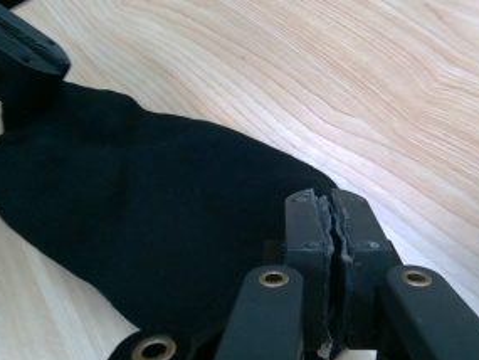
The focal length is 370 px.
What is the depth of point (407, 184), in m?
0.17
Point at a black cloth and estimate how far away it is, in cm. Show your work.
Pixel: (142, 192)
Edges: (73, 272), (192, 119)
Span in pixels = sqrt((192 - 73)^2 + (272 - 119)^2) = 194 px
True span: about 9.7 cm
Depth = focal length * true span / span in pixels = 370 * 9.7 / 194 = 18.5 cm
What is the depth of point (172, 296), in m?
0.16
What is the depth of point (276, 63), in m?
0.23
